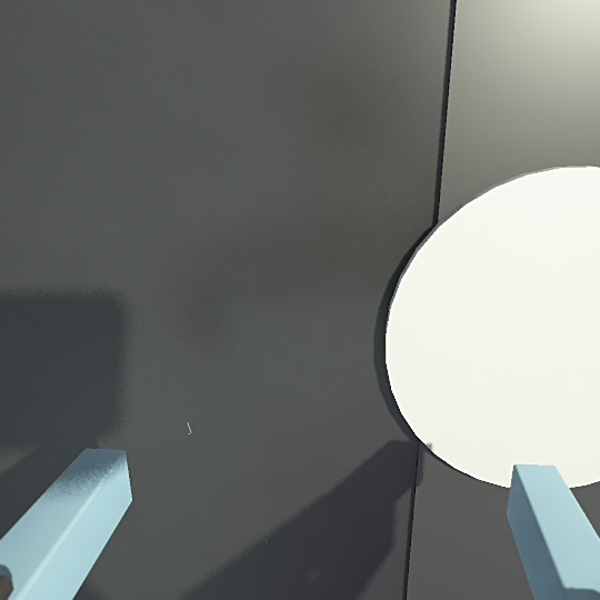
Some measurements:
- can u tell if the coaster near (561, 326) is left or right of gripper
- right
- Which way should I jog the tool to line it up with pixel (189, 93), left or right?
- left
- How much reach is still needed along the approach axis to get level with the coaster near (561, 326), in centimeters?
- 4.3cm
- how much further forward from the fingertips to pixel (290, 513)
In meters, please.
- 0.047m
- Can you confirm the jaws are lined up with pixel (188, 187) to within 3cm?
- no
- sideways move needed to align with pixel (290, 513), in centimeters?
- left by 1.5cm
